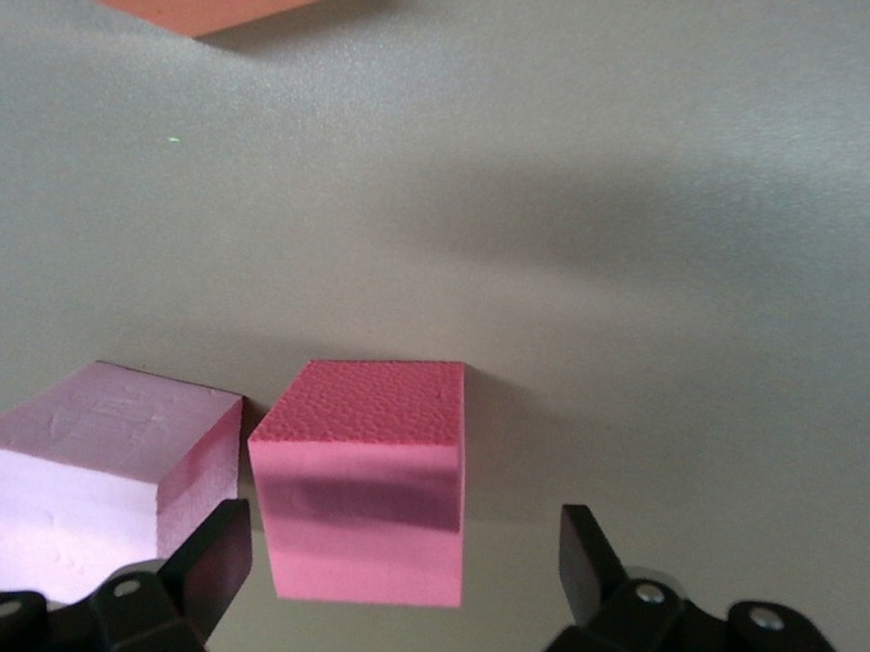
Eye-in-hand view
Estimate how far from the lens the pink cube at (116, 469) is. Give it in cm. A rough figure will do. 16 centimetres from the camera.
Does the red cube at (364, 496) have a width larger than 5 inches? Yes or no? no
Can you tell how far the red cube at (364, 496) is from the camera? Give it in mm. That's 152 millimetres.
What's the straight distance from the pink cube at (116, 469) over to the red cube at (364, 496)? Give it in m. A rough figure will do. approx 0.08 metres
